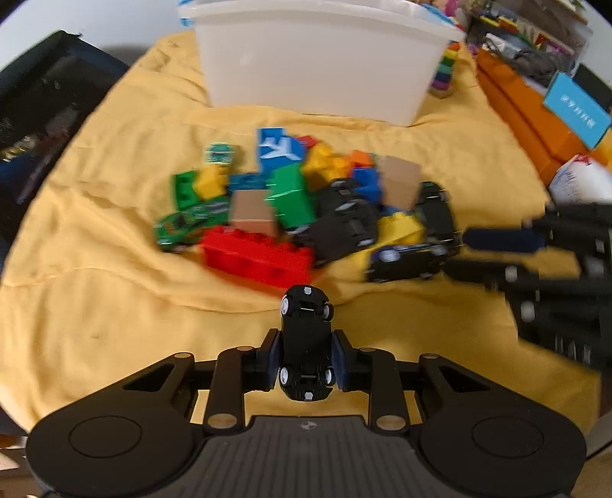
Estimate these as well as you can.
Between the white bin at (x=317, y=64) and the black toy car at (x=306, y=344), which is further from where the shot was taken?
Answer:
The white bin is the farther one.
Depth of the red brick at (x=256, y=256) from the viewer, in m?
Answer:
Its depth is about 0.171 m.
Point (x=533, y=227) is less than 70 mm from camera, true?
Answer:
no
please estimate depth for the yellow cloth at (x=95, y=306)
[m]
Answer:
That's 0.157 m.
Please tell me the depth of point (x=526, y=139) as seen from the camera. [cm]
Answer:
The camera is 29.1 cm from point (x=526, y=139).
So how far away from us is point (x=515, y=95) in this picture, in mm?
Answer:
About 293 mm from the camera.
